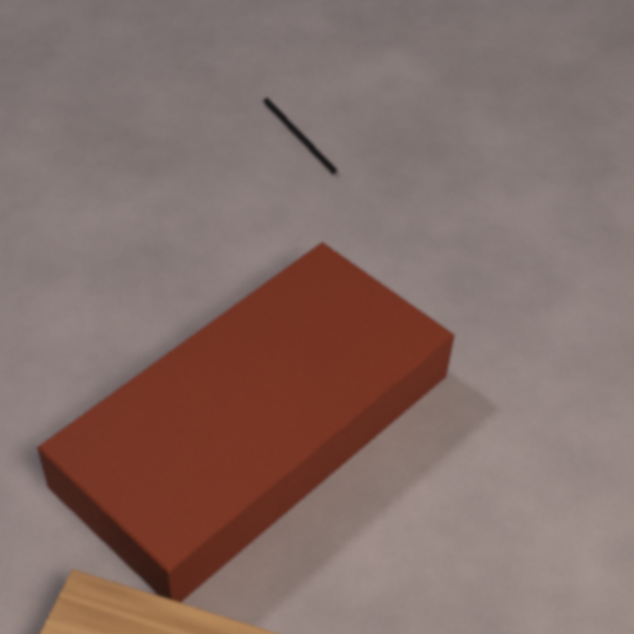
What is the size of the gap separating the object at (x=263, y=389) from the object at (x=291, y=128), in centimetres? 7.2
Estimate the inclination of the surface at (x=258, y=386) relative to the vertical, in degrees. 90
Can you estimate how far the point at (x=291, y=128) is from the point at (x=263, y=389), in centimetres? 18.3
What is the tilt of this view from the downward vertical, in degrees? 41
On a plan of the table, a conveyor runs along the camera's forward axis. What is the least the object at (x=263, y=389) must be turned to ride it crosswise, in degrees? 46
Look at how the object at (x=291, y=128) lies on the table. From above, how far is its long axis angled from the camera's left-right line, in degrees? 57
